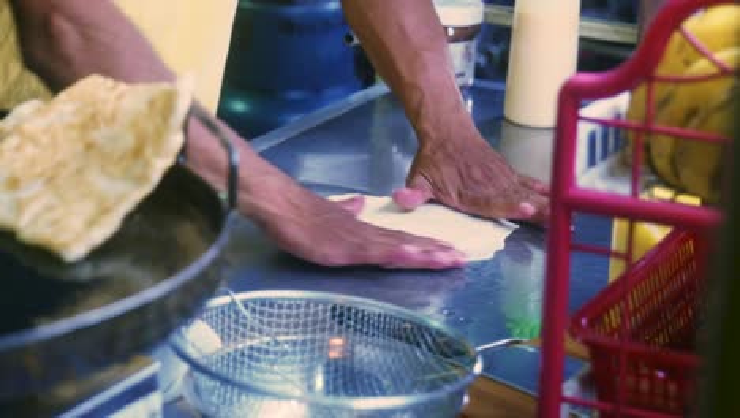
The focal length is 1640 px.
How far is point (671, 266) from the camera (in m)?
1.179
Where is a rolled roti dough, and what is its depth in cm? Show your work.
Pixel: (438, 225)
Edge pixels: (329, 198), (503, 241)
Apparent span = sqrt((503 - 329)**2 + (241 - 198)**2) = 179 px
Real span ~ 17.1 cm
Depth = focal length * real span / apparent span = 1640 * 17.1 / 179 = 156.7 cm
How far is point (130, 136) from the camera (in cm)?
107.8
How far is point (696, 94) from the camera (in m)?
1.025
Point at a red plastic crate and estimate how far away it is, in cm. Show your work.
Pixel: (647, 330)
Edge pixels: (628, 406), (674, 230)
Apparent span = sqrt((674 - 628)**2 + (406 - 230)**2) = 182 px
Real span ~ 12.1 cm
Depth = focal length * real span / apparent span = 1640 * 12.1 / 182 = 109.0 cm
